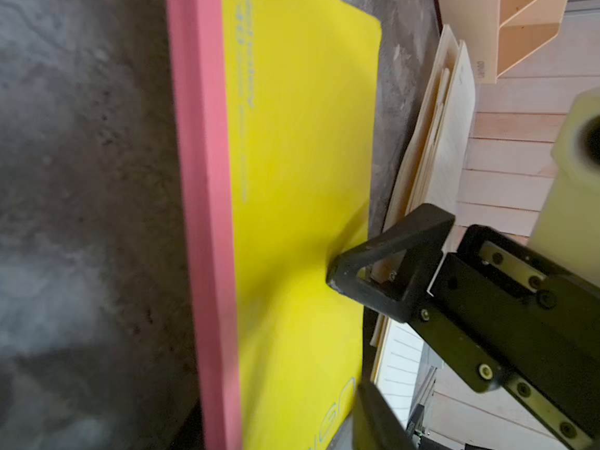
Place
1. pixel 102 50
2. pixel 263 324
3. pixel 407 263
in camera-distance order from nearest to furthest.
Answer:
pixel 102 50, pixel 263 324, pixel 407 263

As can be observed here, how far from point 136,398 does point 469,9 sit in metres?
0.313

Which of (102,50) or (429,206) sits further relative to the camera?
(429,206)

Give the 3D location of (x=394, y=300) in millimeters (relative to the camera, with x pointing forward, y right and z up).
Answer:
(189, 49, -37)

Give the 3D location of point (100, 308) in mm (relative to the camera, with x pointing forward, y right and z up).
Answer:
(72, -41, -16)

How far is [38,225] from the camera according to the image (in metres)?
0.059

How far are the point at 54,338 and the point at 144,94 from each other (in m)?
0.048

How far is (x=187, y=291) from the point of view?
9.3 cm

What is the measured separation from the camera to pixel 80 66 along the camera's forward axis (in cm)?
6.0

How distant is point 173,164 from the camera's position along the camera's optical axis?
0.268 ft

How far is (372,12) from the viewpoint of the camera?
0.170 meters

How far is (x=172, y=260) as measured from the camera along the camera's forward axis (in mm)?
86

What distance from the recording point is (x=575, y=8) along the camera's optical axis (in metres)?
0.678

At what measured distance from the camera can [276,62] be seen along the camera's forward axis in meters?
0.093

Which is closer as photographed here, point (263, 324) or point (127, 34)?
point (127, 34)

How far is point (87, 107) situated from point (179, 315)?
5.3 cm

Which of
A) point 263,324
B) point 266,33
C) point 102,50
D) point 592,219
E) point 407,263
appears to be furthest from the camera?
point 407,263

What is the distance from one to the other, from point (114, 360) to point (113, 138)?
45 millimetres

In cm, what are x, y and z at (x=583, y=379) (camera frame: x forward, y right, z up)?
(14.2, 10.9, -5.5)

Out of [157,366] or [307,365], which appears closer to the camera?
[157,366]

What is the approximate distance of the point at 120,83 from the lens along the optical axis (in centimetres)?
6.7

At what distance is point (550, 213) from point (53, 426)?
18.1cm
